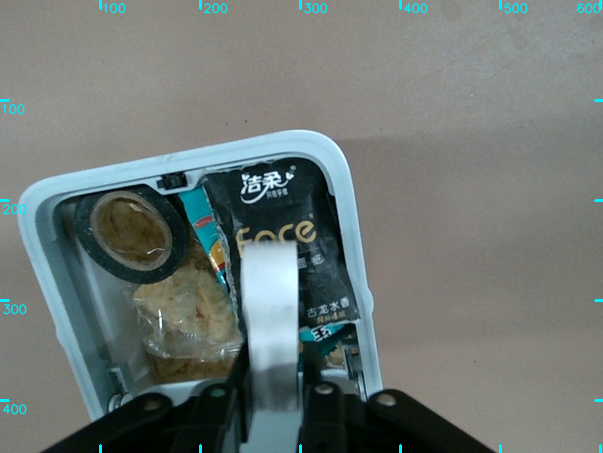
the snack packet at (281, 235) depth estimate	13.8 cm.
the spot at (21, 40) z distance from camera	26.1 cm.
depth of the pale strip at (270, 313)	13.8 cm.
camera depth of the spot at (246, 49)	24.9 cm.
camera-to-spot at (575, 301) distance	26.6 cm.
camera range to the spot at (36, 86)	26.8 cm.
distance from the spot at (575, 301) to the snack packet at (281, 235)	24.9 cm.
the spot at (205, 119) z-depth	26.2 cm.
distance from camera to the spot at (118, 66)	25.9 cm.
